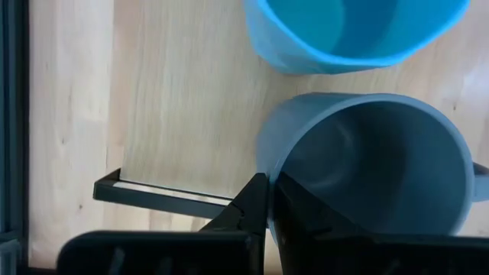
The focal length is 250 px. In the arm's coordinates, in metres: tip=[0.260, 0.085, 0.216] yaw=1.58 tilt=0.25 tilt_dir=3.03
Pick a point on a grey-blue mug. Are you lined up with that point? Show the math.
Grey-blue mug: pixel (372, 150)
Going straight down, the gripper lands at: (257, 154)
Error right in the picture ≈ 0.071 m
Error up in the picture ≈ 0.007 m
Picture right, in the arm's axes = (cos(yaw), sin(yaw)) = (cos(1.58), sin(1.58)) = (-0.009, 1.000)
Picture up, in the arm's axes = (-sin(yaw), cos(yaw)) = (-1.000, -0.009)
Move = error right × picture right + error up × picture up = 0.071 × (-0.009, 1.000) + 0.007 × (-1.000, -0.009) = (-0.008, 0.071) m
Goal = tip + move = (0.260, 0.085) + (-0.008, 0.071) = (0.252, 0.156) m
Length of the move = √((-0.008)² + 0.071²) = 0.071 m
Lined up (within 0.02 m)? 0.071 ≥ 0.02, so no
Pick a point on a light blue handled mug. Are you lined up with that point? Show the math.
Light blue handled mug: pixel (316, 37)
Going straight down, the gripper lands at: (257, 154)
Error right in the picture ≈ 0.042 m
Error up in the picture ≈ 0.085 m
Picture right, in the arm's axes = (cos(yaw), sin(yaw)) = (cos(1.58), sin(1.58)) = (-0.009, 1.000)
Picture up, in the arm's axes = (-sin(yaw), cos(yaw)) = (-1.000, -0.009)
Move = error right × picture right + error up × picture up = 0.042 × (-0.009, 1.000) + 0.085 × (-1.000, -0.009) = (-0.085, 0.041) m
Goal = tip + move = (0.260, 0.085) + (-0.085, 0.041) = (0.175, 0.126) m
Length of the move = √((-0.085)² + 0.041²) = 0.094 m
Lined up (within 0.02 m)? 0.094 ≥ 0.02, so no
